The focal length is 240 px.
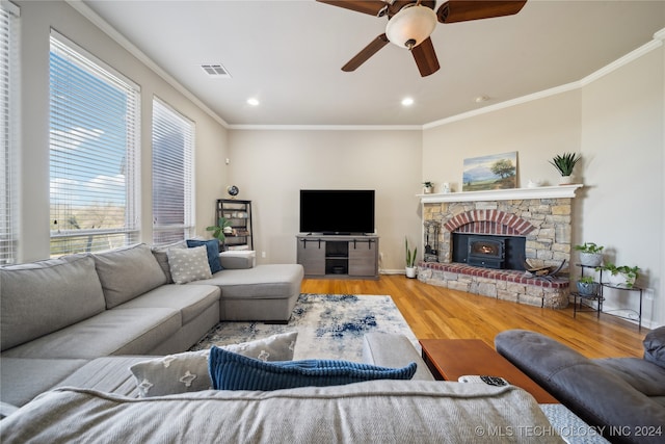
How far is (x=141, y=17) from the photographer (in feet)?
6.96

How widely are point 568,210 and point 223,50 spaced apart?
14.9ft

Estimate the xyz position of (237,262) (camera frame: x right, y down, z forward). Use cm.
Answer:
(-119, 51, 305)

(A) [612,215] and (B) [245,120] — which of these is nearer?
(A) [612,215]

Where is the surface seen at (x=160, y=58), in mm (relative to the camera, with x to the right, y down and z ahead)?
(-1896, -1799, 2682)

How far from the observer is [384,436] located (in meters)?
0.38

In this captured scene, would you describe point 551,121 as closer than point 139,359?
No

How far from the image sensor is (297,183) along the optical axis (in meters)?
4.70

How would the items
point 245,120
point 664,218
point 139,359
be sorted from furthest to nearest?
1. point 245,120
2. point 664,218
3. point 139,359

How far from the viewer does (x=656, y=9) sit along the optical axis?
2.03 meters

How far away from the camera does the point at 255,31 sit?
2256 mm

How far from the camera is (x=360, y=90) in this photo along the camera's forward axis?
10.8 feet

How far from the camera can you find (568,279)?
10.5 ft

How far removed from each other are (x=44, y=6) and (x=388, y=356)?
3.25m

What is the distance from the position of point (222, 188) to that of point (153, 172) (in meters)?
1.61

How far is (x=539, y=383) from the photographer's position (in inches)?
40.1

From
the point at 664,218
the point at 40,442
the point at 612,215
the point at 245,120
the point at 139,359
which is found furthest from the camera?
the point at 245,120

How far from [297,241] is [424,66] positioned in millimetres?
3192

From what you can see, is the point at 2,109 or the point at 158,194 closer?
the point at 2,109

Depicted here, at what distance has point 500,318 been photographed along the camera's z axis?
9.01 ft

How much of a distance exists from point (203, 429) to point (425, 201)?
461 cm

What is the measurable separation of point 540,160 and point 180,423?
4.61m

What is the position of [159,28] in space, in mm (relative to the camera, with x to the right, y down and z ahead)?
(-1599, -1786, 2248)
